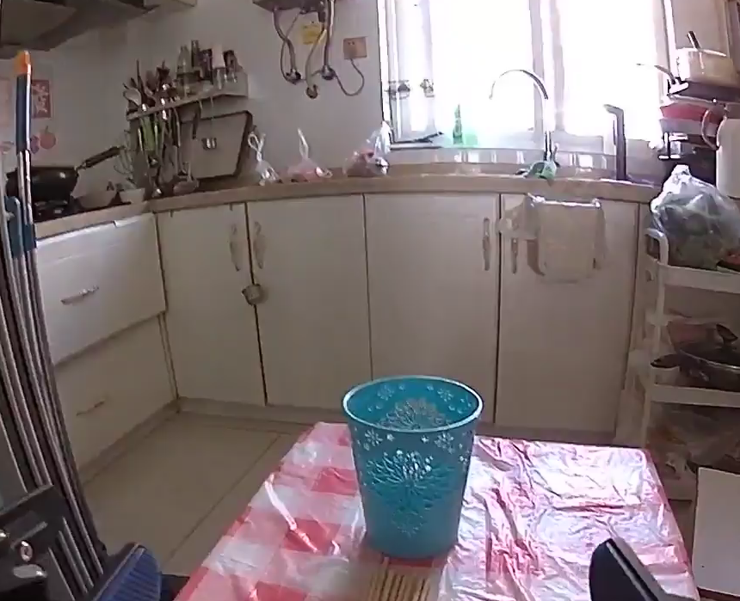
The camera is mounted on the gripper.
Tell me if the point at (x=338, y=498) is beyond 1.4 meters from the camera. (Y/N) N
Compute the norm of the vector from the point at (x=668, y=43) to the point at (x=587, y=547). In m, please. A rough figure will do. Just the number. 1.9
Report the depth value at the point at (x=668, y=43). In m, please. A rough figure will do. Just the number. 1.6
